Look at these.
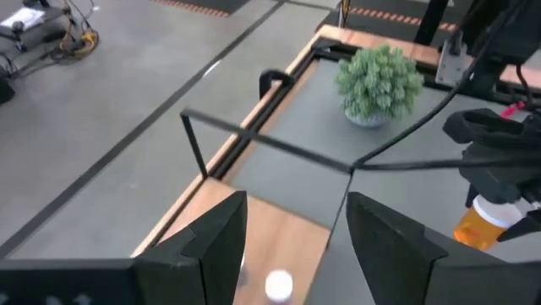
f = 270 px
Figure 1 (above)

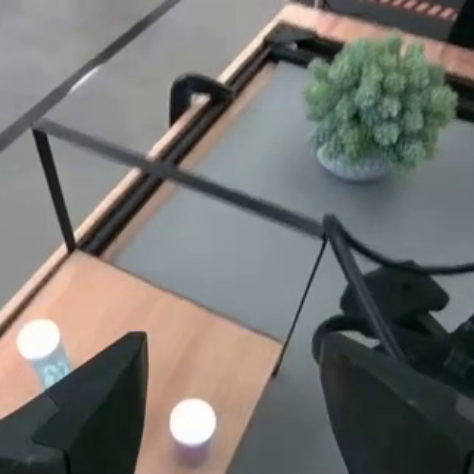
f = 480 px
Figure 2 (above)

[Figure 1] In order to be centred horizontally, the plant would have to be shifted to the left.
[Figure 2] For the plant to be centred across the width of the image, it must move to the left.
